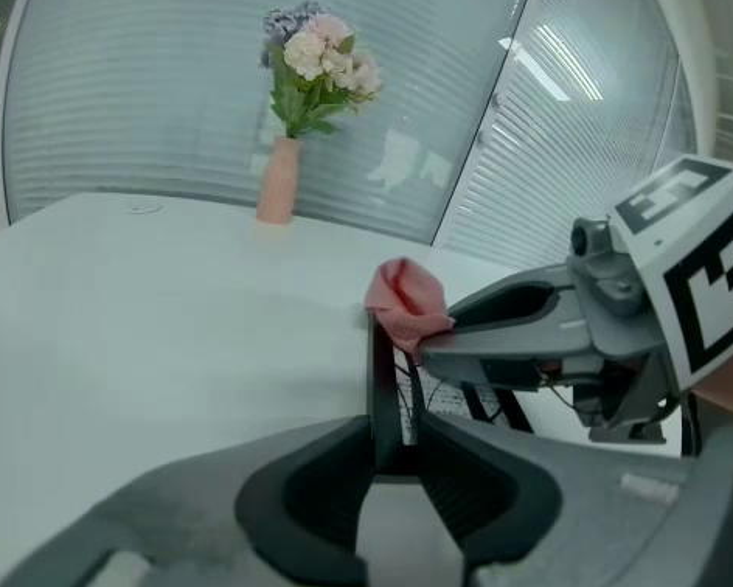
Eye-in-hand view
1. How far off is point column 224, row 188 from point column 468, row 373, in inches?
About 18.5 in.
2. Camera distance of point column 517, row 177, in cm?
About 49.2 cm.
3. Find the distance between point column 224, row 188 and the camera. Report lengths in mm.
About 376 mm.
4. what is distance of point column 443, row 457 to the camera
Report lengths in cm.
About 8.1 cm.
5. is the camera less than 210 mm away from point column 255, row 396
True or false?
True.
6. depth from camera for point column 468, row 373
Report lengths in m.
About 0.124 m.
